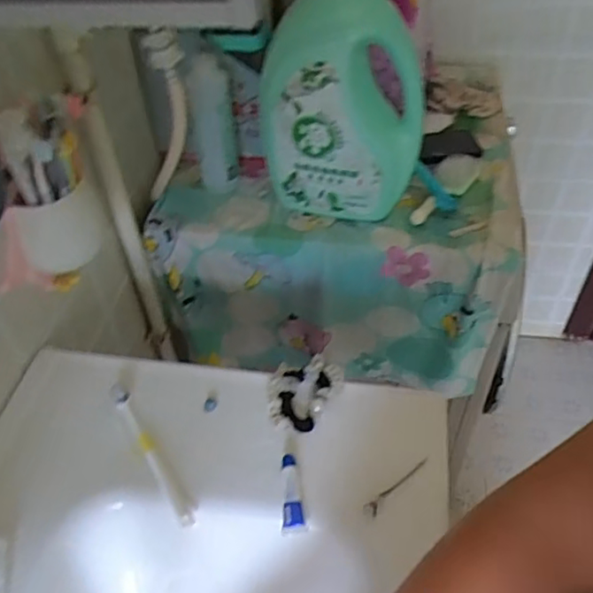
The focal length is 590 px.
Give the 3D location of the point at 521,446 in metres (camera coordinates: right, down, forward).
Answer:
(0.578, 0.385, 1.506)

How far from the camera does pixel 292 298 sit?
0.934 m

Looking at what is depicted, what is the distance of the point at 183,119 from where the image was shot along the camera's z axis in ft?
2.518

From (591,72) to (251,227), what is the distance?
818mm

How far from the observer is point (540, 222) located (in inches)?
59.54

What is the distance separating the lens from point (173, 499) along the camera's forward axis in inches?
22.24

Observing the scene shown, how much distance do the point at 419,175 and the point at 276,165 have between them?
0.747 feet

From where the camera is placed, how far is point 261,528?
0.574 m

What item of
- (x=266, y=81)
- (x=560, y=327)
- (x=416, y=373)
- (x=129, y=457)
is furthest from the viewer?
(x=560, y=327)

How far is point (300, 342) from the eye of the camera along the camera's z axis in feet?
3.337

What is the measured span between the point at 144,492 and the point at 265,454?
0.123m

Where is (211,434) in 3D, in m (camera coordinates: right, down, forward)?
(-0.089, 0.144, 0.615)

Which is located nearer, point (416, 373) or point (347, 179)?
point (347, 179)

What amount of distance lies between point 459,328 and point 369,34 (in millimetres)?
447

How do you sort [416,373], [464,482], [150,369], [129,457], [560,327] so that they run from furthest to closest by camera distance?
[560,327]
[464,482]
[416,373]
[150,369]
[129,457]

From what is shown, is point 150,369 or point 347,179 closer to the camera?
point 150,369

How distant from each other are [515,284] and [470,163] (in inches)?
9.26

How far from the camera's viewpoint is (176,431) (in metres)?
0.620

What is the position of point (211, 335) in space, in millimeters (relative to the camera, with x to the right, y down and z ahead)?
(-147, 68, 1016)

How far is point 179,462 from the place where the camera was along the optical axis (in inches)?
23.31

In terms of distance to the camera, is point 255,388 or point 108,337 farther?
point 108,337

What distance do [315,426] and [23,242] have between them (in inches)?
14.76

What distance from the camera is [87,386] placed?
657 mm
